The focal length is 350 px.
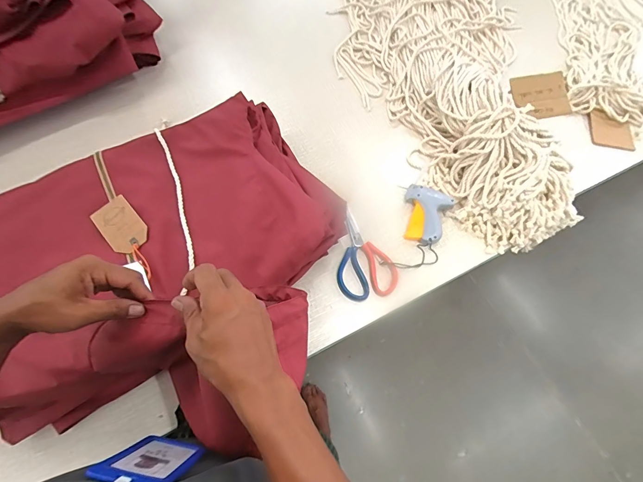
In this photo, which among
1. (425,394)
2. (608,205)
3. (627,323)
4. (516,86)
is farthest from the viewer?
(608,205)

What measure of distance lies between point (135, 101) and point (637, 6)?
4.520ft

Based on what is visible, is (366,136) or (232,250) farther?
(366,136)

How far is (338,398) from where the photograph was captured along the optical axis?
1246 mm

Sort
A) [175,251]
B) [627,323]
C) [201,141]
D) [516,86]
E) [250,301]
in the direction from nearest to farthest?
[250,301]
[175,251]
[201,141]
[516,86]
[627,323]

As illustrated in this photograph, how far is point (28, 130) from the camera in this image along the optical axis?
0.728 m

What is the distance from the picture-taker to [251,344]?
0.300 m

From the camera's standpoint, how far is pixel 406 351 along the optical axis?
129.1 centimetres

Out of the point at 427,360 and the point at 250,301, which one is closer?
the point at 250,301

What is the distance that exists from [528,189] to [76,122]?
93.1 centimetres

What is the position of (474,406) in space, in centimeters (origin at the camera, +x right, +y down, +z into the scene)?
(54.6, 59.1, 123.7)

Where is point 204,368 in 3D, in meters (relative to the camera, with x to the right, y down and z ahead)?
(-0.101, 0.110, 0.299)

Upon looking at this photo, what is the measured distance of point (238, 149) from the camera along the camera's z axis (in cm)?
58.8

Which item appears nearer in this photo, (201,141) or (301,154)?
(201,141)

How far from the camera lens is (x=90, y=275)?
350mm

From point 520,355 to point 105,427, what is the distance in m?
1.332

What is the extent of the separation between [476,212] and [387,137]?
25.8 centimetres

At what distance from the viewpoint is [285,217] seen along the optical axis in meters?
0.538

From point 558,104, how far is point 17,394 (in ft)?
3.205

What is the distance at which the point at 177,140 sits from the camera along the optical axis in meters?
0.608

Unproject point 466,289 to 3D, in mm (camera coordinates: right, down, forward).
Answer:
(561, 188, 1340)

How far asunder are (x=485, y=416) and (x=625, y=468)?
468 millimetres

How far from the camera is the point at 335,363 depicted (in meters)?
1.286
